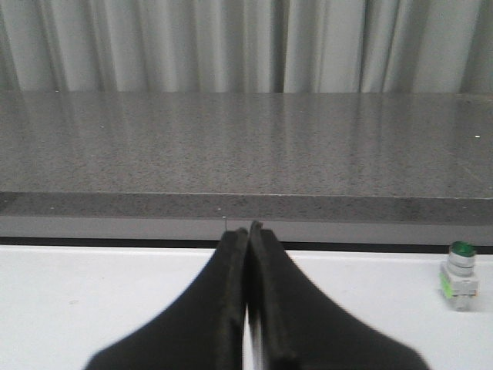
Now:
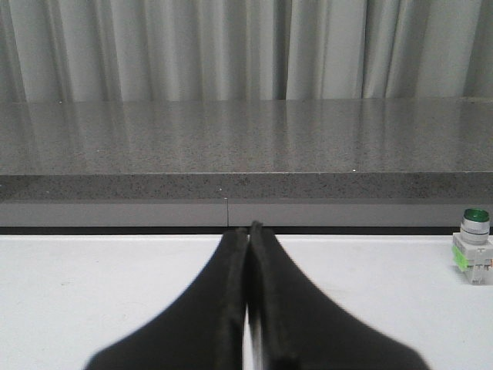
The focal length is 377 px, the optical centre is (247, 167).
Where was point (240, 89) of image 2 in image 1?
[237, 80]
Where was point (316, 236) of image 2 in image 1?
[310, 252]
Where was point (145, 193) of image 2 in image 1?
[146, 212]
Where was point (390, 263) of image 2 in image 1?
[379, 285]
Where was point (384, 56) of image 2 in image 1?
[383, 50]
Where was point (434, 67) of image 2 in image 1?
[432, 61]
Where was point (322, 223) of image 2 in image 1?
[316, 241]
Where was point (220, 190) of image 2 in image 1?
[219, 209]
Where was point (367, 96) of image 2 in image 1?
[364, 91]
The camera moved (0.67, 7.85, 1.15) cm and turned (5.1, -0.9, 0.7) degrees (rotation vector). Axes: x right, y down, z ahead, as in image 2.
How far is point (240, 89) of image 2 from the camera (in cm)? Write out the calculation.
In image 1: (237, 80)
Lens distortion: small
Corrected for the turn = (237, 80) rotated by (-5.1, 0.9, -0.7) degrees = (242, 115)
Shift in y = 115 − 89 = 26 px
Pixels from centre = 115 − 167 = -52 px
Depth = (focal length × move down − pixels from centre × move ahead) ÷ shift = (377 × 7.85 − (-52) × 1.15) ÷ 26 = (2959.45 − (-59.8)) ÷ 26 = 3019.25 ÷ 26 = 116.1 cm
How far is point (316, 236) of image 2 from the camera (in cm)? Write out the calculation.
In image 1: (310, 252)
Lens distortion: small
Corrected for the turn = (310, 252) rotated by (-5.1, 0.9, -0.7) degrees = (319, 288)
Shift in y = 288 − 236 = 52 px
Pixels from centre = 288 − 167 = 121 px
Depth = (focal length × move down − pixels from centre × move ahead) ÷ shift = (377 × 7.85 − 121 × 1.15) ÷ 52 = (2959.45 − 139.15) ÷ 52 = 2820.3 ÷ 52 = 54.2 cm
